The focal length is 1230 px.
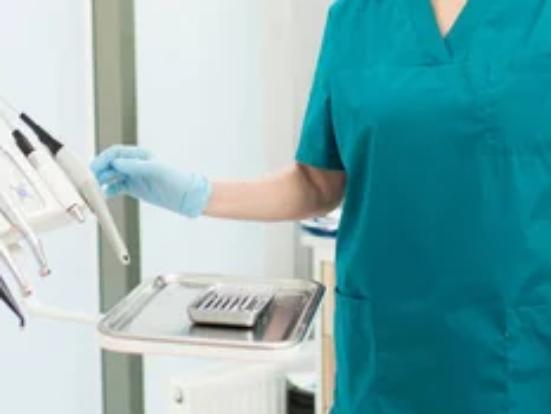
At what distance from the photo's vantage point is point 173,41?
9.59ft

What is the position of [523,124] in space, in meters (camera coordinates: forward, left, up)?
(1.52, -0.31, 0.10)

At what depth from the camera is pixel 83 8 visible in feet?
9.12

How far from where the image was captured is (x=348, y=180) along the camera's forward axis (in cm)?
167

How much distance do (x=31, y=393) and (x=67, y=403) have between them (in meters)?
0.10

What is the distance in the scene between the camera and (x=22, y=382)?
280 centimetres

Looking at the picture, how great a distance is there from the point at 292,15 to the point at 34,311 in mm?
1735

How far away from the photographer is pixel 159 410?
120 inches

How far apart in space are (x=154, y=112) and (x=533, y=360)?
1547 mm

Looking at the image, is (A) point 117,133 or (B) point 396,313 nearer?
(B) point 396,313

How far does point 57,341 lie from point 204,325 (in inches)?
62.6

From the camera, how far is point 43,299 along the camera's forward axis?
283 centimetres

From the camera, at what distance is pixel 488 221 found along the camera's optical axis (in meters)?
1.54

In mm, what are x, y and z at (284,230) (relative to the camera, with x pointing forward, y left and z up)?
(2997, -22, -56)

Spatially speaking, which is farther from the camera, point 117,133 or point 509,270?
point 117,133

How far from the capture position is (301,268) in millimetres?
3027

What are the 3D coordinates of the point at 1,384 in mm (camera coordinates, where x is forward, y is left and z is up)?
(2760, 611, -393)

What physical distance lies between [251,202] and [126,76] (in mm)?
974

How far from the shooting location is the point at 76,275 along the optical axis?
113 inches

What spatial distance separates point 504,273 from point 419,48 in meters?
0.31

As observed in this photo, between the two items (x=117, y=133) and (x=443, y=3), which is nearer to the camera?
(x=443, y=3)
